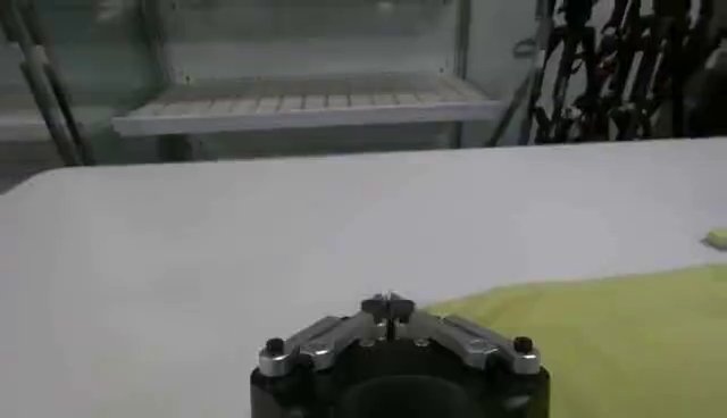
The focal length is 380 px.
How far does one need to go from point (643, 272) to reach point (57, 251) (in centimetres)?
43.8

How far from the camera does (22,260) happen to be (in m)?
0.280

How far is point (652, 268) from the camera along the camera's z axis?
0.265 m

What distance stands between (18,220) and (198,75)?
0.930 meters

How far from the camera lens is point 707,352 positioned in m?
0.202

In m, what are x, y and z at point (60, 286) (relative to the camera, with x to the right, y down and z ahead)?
(-0.208, 0.050, 0.254)

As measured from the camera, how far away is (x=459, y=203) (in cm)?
35.0

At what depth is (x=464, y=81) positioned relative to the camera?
1.105 meters

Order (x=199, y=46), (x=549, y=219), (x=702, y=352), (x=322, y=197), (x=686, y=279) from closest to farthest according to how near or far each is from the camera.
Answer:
(x=702, y=352) < (x=686, y=279) < (x=549, y=219) < (x=322, y=197) < (x=199, y=46)

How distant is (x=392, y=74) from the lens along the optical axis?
1.170 meters

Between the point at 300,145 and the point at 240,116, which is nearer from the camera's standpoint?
the point at 240,116

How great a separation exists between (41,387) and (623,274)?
35.4cm

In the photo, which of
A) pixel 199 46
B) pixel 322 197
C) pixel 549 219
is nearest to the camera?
pixel 549 219

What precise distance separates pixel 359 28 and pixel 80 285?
107.7 cm

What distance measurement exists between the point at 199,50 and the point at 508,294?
1.170m

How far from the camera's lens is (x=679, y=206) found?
0.341 m

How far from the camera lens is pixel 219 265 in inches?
10.79

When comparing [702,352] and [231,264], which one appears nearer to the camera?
[702,352]

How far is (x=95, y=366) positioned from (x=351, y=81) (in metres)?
1.032

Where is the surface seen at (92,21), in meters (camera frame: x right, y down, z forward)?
(-0.591, -0.419, 0.808)

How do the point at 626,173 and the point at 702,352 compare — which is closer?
the point at 702,352

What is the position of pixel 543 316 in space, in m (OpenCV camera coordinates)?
(0.108, 0.062, 0.226)

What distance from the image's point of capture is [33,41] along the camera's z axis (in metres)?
0.660
